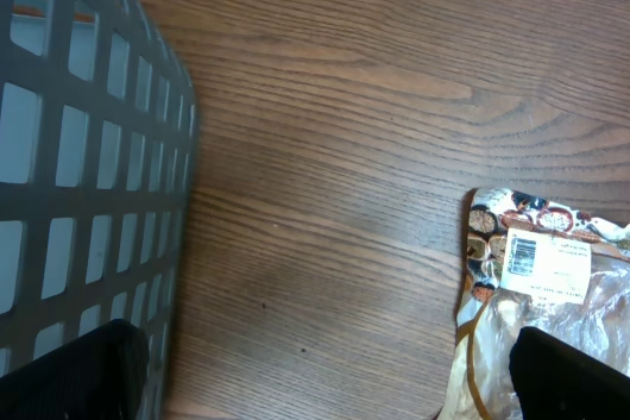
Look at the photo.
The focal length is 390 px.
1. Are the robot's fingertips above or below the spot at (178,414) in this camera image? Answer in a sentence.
The robot's fingertips appear above the spot at (178,414) in the camera image.
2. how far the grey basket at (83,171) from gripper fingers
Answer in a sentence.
The grey basket is 11.2 cm away.
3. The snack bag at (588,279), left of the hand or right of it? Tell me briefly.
Confirmed: right.
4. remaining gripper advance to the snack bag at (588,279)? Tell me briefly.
Around 12.7 cm to go.
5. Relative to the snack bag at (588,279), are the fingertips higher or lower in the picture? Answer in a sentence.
The fingertips are lower in the picture.
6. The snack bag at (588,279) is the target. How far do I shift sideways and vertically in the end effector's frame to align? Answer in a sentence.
The gripper should go 16.7 cm right and 7.4 cm down.
